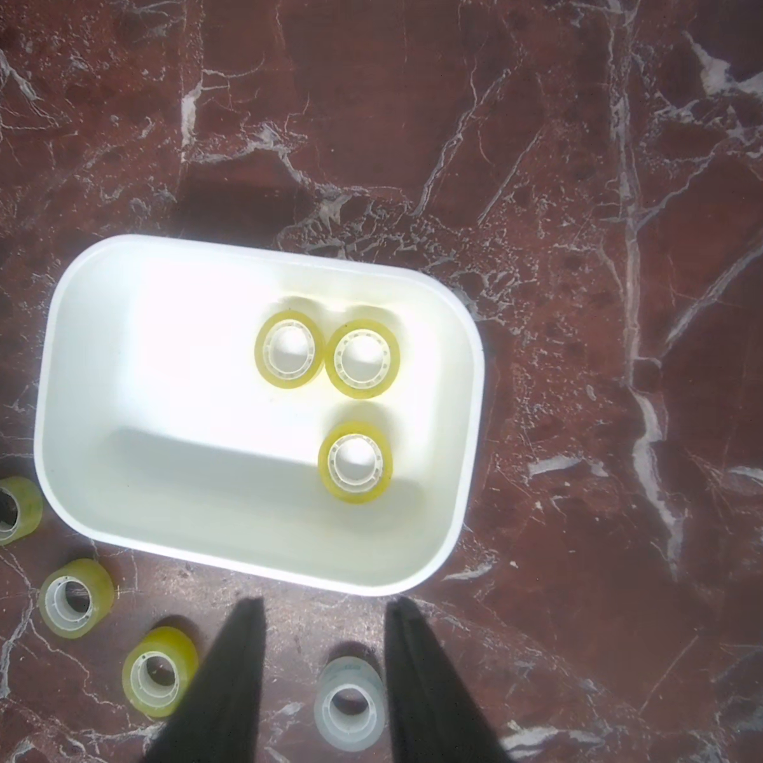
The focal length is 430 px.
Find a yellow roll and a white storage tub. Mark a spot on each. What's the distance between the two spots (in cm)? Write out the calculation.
Yellow roll: at (156, 697), depth: about 29.6 cm
White storage tub: at (177, 449), depth: about 30.4 cm
Difference in the image plane: about 16.0 cm
Depth difference = 30.4 - 29.6 = 0.8 cm
Total distance = sqrt(difference in the image plane^2 + depth difference^2) = sqrt(16.0^2 + 0.8^2) = 16.0 cm
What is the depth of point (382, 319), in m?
0.286
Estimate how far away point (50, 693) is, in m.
0.320
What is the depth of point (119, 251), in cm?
24.6
